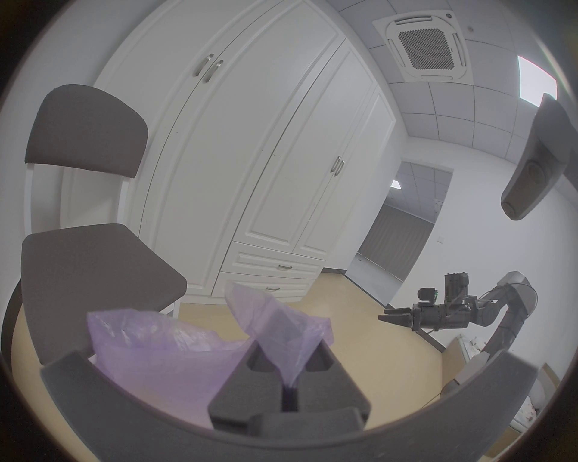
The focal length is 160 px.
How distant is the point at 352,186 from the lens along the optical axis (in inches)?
39.72

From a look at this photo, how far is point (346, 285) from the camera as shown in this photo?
2263 millimetres

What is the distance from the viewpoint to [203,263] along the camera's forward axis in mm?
684

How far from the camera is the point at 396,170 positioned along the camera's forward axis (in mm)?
2349

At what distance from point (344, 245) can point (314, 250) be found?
4.759 ft

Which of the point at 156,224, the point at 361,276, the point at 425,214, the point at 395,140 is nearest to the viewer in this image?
the point at 156,224

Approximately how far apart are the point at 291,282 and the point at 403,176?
14.689ft

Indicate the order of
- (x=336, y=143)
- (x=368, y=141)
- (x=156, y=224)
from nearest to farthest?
1. (x=156, y=224)
2. (x=336, y=143)
3. (x=368, y=141)

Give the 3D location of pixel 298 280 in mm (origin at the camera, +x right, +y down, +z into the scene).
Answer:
(75, 363, 1135)

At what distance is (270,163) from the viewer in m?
0.657

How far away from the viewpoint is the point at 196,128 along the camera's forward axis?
0.446m

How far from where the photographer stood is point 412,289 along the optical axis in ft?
5.943

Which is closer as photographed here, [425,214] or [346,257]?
[346,257]

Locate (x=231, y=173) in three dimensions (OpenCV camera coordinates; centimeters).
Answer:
(-23.1, -23.8, 58.8)

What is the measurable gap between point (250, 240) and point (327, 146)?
0.645 meters

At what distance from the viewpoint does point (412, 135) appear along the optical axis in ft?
6.781

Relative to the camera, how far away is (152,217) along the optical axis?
1.592 ft

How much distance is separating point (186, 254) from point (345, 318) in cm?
145.6

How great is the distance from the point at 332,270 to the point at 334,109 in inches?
89.54

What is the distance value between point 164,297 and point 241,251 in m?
0.504

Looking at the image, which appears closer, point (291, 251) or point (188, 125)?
point (188, 125)

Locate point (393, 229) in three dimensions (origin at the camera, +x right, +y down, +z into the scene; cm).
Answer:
(390.9, -10.3, 515.8)
